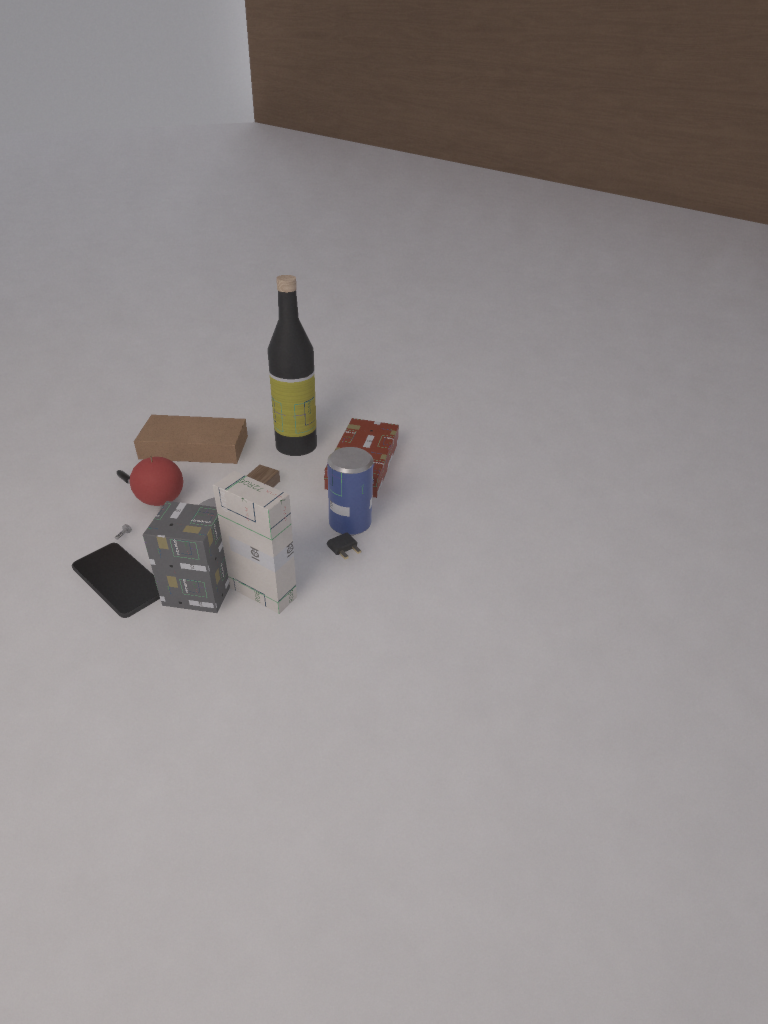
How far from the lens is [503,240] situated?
2.320 m

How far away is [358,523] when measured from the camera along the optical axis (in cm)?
89.2

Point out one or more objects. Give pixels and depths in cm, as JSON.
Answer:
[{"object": "phone", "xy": [118, 579], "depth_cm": 80.6}]

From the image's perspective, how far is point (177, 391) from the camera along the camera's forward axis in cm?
124.8

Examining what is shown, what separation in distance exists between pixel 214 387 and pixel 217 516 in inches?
24.27

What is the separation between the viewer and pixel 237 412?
1189mm

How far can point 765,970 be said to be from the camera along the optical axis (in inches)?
19.51

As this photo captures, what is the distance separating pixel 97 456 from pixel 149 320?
645mm

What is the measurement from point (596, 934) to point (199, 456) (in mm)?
861

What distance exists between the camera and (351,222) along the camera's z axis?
245.1cm

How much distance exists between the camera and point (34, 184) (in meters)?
2.787

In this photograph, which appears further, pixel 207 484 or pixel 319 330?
pixel 319 330

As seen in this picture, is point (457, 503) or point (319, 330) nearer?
point (457, 503)

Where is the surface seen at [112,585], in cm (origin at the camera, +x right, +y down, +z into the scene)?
(-36.3, 9.8, 79.7)

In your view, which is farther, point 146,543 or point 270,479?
point 270,479

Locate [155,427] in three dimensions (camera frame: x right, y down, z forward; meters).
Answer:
(-0.406, -0.150, 1.058)

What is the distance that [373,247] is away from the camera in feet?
7.118

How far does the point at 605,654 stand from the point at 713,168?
2.994m
